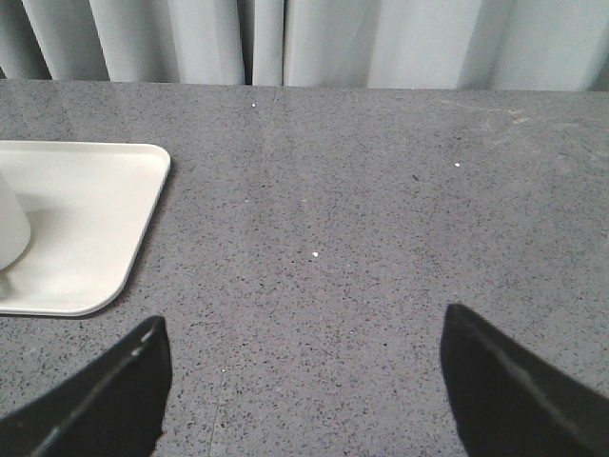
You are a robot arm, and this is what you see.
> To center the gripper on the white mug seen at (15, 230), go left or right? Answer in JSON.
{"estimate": "left"}
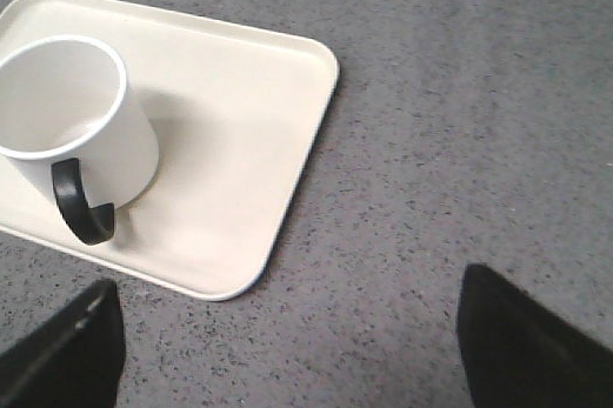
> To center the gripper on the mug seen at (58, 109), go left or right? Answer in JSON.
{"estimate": "left"}
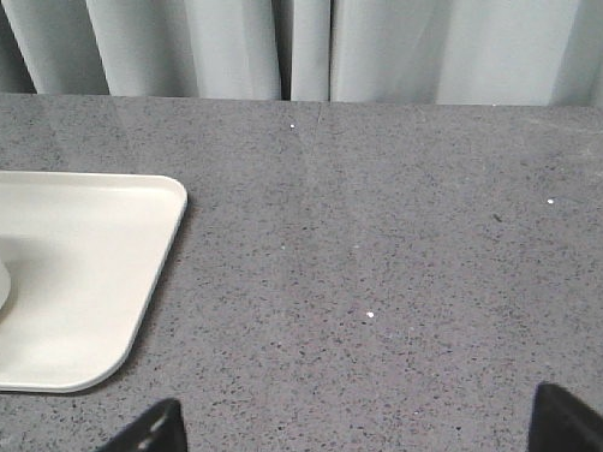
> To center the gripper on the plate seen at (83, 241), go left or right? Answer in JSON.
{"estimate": "left"}
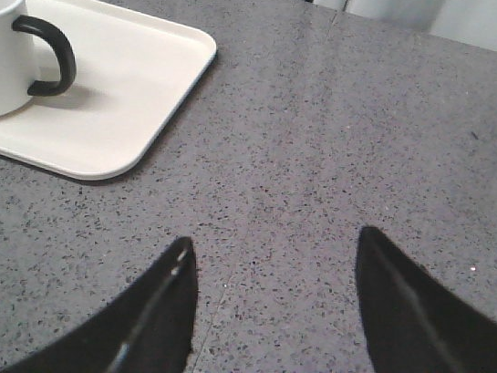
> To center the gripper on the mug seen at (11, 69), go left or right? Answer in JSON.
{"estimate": "left"}
